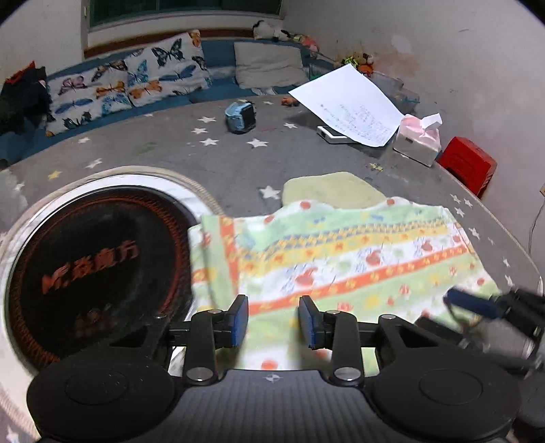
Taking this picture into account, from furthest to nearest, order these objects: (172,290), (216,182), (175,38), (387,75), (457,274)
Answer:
(387,75) → (175,38) → (216,182) → (457,274) → (172,290)

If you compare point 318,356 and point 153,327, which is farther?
point 318,356

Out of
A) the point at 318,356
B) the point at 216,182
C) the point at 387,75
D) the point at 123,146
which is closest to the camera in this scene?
the point at 318,356

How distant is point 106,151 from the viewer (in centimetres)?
31.1

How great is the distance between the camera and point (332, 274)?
197 mm

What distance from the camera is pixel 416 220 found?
25.8 cm

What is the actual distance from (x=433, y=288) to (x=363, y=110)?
0.399m

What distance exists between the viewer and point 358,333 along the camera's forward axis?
0.280 ft

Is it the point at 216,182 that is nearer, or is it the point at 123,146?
the point at 216,182

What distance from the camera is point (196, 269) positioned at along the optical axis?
7.91 inches

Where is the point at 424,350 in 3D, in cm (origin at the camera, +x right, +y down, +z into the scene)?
(4.7, 3.5, 6.4)

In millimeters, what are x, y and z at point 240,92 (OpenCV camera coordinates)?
(-237, -1020, 1538)

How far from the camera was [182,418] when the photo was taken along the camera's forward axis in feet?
0.139

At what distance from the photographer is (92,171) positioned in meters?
0.276

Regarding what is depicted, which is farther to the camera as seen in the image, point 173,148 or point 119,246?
point 173,148

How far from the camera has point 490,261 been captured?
0.262 metres

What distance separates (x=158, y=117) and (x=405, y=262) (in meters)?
0.460

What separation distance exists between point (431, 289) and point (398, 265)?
0.041 metres

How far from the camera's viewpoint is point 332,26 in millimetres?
1643

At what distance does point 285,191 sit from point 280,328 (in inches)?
5.89

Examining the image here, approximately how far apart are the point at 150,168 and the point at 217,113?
206 mm

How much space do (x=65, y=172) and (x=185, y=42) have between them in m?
1.634

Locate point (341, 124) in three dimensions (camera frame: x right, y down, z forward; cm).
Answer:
(11.9, -20.5, 40.8)
